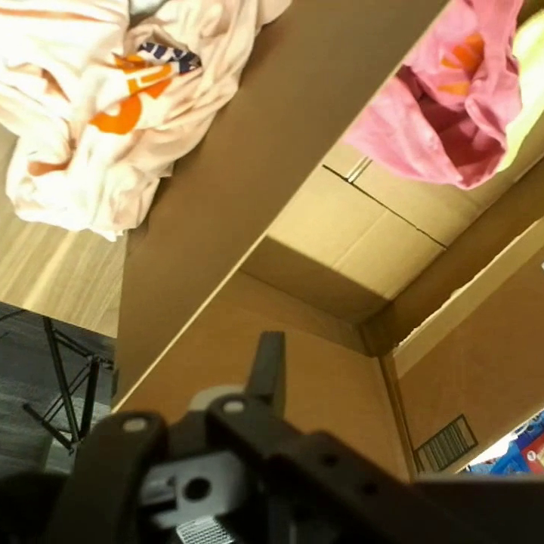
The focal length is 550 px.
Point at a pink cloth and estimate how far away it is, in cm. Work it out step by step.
Location: (428, 129)
Opposite edges: (401, 175), (512, 36)
Apparent size = sqrt((512 - 401)**2 + (175 - 36)**2) = 178 px
Actual size ~ 15.2 cm
Distance from the camera = focal length * actual size / apparent size = 550 * 15.2 / 178 = 47.0 cm
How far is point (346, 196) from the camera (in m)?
0.64
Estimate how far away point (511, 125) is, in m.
0.53
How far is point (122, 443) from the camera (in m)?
0.10
